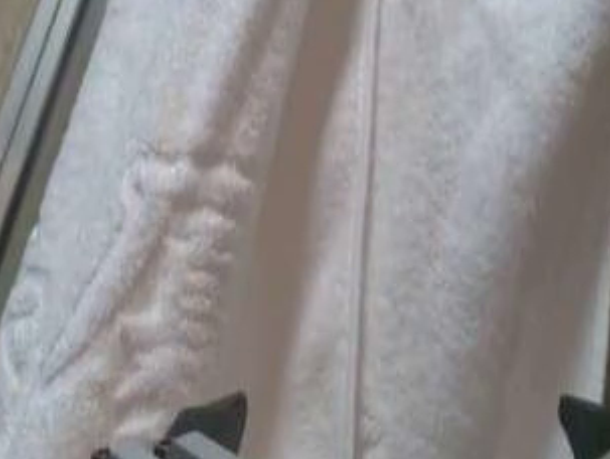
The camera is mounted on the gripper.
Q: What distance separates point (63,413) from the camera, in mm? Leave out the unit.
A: 269
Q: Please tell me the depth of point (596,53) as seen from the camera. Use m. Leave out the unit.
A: 0.320
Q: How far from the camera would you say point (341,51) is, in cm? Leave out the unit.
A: 36.2
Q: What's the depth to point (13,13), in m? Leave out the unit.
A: 0.975
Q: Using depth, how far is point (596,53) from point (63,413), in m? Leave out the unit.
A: 0.278
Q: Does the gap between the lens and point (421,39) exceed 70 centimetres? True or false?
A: False.
